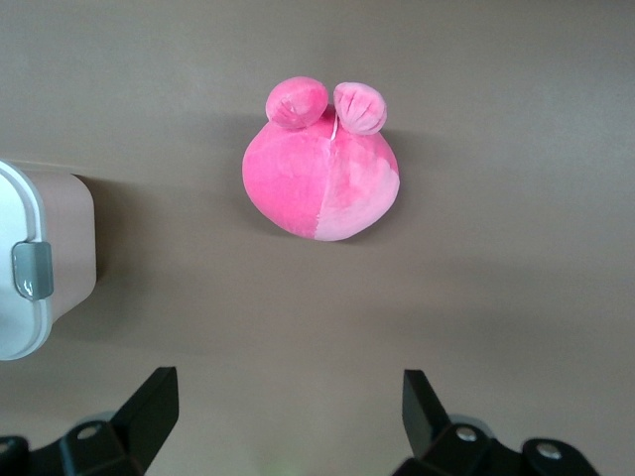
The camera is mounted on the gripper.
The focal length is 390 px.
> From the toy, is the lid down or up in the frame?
down
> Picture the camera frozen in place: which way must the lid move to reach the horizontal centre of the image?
right
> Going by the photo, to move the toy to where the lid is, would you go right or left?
left
